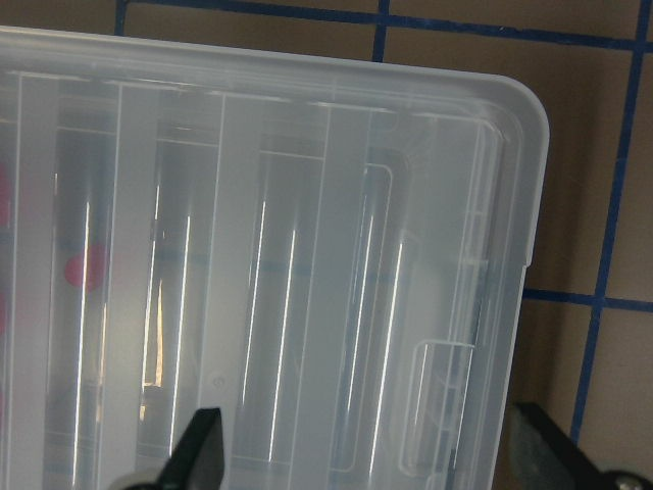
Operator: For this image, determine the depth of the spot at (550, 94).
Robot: about 0.438m
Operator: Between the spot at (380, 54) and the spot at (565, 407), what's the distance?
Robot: about 0.388m
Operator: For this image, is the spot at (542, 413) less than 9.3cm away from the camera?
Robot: no
